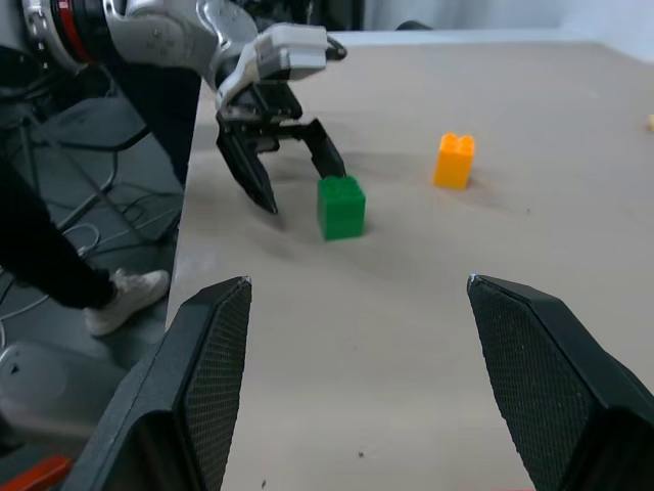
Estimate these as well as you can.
**Question:** Need to know the nearer one: the spot at pixel 521,439 or the spot at pixel 423,196.
**Answer:** spot at pixel 521,439

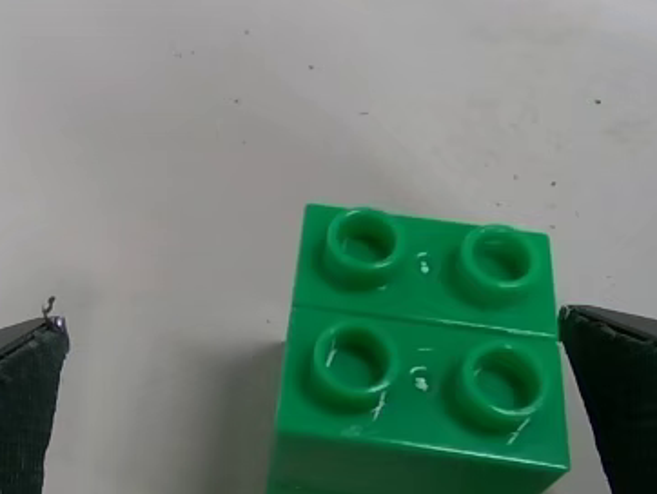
**Question:** Need to know the nearer one: the spot at pixel 207,69 or the spot at pixel 516,246.
**Answer:** spot at pixel 516,246

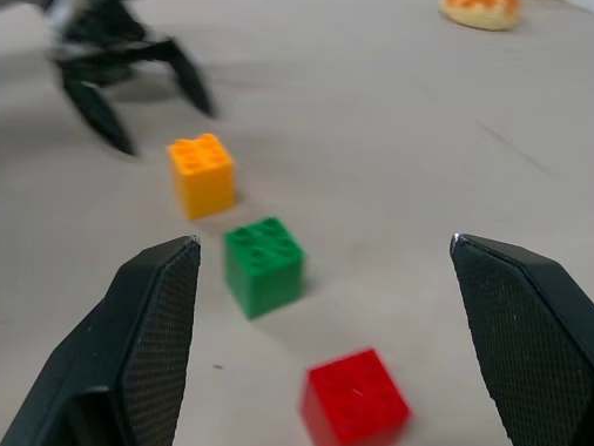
**Question:** Need to know the nearer one: the spot at pixel 153,53 or the spot at pixel 210,184.
**Answer:** spot at pixel 210,184

